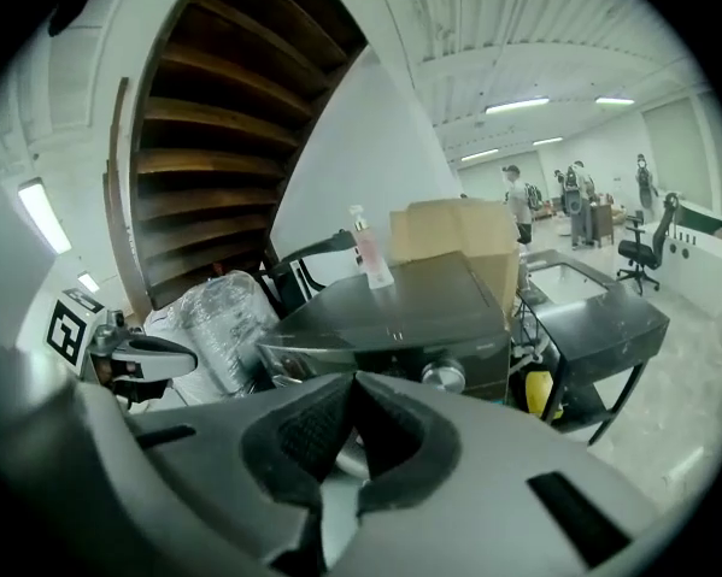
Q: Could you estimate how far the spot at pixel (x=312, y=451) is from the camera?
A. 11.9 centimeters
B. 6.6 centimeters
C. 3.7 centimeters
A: B
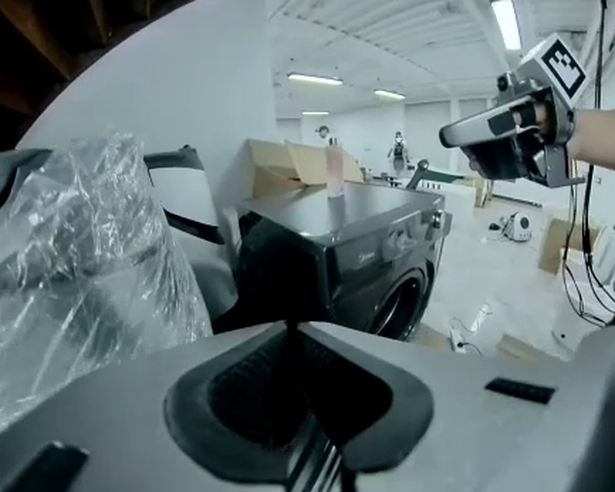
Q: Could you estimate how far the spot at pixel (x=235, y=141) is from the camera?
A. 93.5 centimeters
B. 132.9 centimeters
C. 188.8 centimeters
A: B
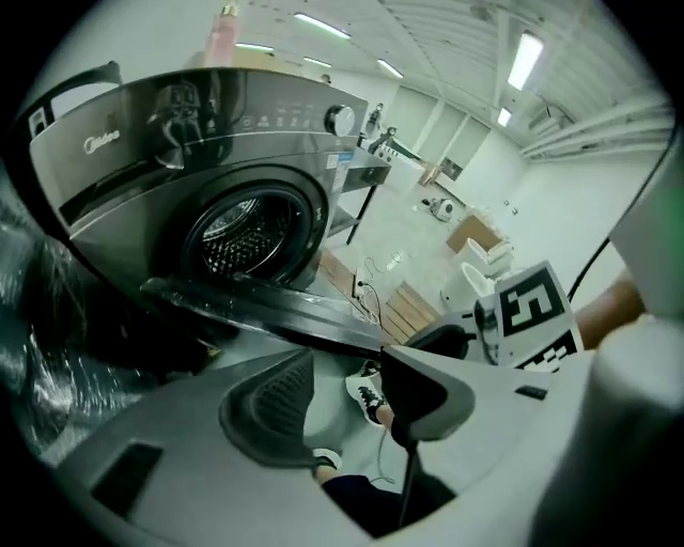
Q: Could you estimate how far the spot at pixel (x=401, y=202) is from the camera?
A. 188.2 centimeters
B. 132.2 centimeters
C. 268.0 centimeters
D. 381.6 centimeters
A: C
